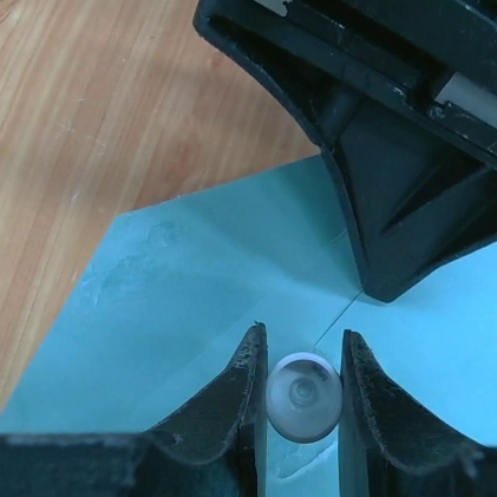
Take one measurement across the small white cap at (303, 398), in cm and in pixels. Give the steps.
True span ≈ 2.0 cm
Opposite edges: (303, 353), (303, 443)
Apparent span = 443 - 353 = 90 px
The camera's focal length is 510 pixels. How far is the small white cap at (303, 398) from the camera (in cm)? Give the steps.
Depth = focal length · true span / apparent span = 510 · 2.0 / 90 = 11.3 cm
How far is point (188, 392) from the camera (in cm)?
18.9
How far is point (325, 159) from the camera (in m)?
0.13
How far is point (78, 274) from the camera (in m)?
0.20
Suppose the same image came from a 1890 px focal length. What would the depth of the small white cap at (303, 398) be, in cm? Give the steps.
Depth = focal length · true span / apparent span = 1890 · 2.0 / 90 = 42.0 cm
